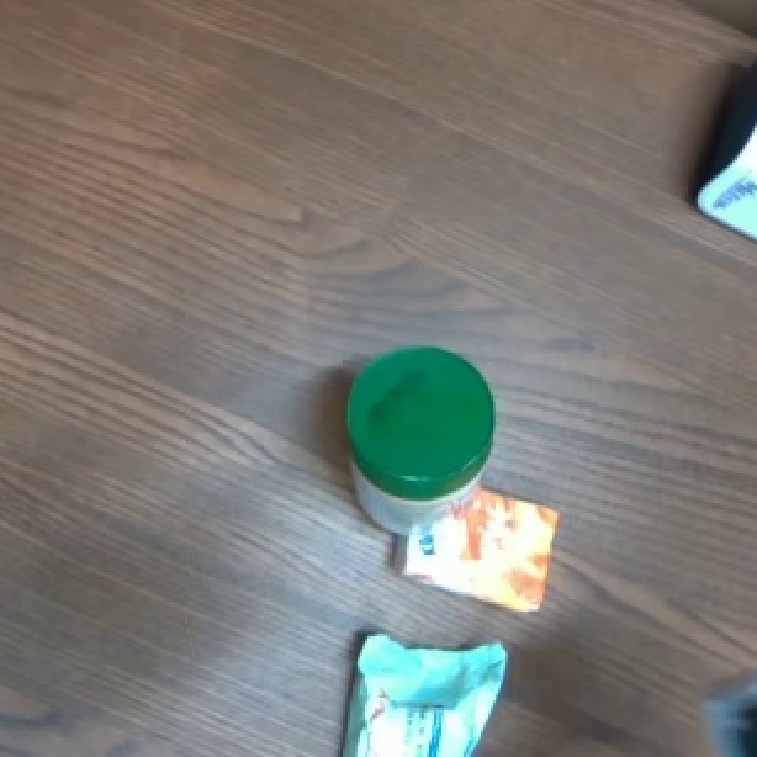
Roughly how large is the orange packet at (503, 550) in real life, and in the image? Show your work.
Physical size ≈ 6.8 cm
Edges: (423, 527), (548, 563)
Size in the image = √((548 - 423)² + (563 - 527)²) = 130 px
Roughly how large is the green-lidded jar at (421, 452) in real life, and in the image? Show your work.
Physical size ≈ 8.2 cm
Edges: (421, 348), (421, 523)
Size in the image = 523 - 348 = 175 px
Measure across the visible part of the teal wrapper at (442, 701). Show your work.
Physical size ≈ 6.6 cm
Edges: (353, 694), (491, 705)
Size in the image = √((491 - 353)² + (705 - 694)²) = 138 px
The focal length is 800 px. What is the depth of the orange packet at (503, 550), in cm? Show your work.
Depth = focal length · physical size / size in the image = 800 · 6.8 / 130 = 41.8 cm
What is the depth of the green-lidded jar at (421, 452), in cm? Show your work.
Depth = focal length · physical size / size in the image = 800 · 8.2 / 175 = 37.5 cm
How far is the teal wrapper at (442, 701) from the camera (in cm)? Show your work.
Depth = focal length · physical size / size in the image = 800 · 6.6 / 138 = 38.3 cm
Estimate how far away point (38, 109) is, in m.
0.45
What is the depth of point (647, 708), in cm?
42.8
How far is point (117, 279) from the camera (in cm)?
43.3
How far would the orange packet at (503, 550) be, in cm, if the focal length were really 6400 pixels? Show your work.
Depth = focal length · physical size / size in the image = 6400 · 6.8 / 130 = 334.8 cm
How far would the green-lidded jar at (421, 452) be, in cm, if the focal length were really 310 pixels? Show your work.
Depth = focal length · physical size / size in the image = 310 · 8.2 / 175 = 14.5 cm
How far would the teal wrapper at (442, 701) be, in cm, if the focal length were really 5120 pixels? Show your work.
Depth = focal length · physical size / size in the image = 5120 · 6.6 / 138 = 244.9 cm
